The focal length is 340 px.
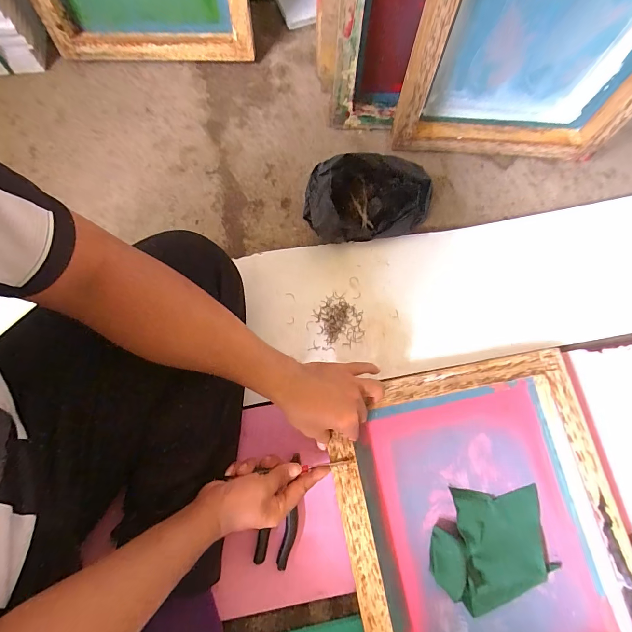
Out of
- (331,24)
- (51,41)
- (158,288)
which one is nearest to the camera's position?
(158,288)

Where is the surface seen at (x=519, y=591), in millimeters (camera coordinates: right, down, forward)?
(275, 371, 458)

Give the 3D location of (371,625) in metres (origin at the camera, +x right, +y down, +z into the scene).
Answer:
(0.070, 0.390, 0.429)

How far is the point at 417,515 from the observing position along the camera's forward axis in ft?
1.613

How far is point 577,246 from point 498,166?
19.4cm

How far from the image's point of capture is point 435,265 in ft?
1.869

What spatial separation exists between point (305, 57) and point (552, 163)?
501 millimetres

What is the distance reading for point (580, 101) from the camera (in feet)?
1.814

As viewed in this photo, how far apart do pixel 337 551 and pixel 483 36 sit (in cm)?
74.4

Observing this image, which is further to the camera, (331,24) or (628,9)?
(331,24)

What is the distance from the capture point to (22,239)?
0.256 m

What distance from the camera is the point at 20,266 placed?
0.856 ft

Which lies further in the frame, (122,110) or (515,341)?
(122,110)

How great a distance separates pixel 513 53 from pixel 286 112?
378 mm

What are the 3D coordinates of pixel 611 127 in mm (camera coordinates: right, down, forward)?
(467, -298, 536)

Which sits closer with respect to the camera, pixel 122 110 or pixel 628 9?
pixel 628 9

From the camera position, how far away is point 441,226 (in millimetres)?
602

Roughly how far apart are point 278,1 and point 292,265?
21.26 inches

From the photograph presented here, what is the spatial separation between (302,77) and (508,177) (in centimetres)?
43.1

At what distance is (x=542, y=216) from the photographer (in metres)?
0.577

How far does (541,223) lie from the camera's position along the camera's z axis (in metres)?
0.575

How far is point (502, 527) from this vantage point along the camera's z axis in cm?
47.9

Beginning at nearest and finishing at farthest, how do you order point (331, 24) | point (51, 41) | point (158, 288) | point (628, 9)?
point (158, 288) → point (628, 9) → point (331, 24) → point (51, 41)
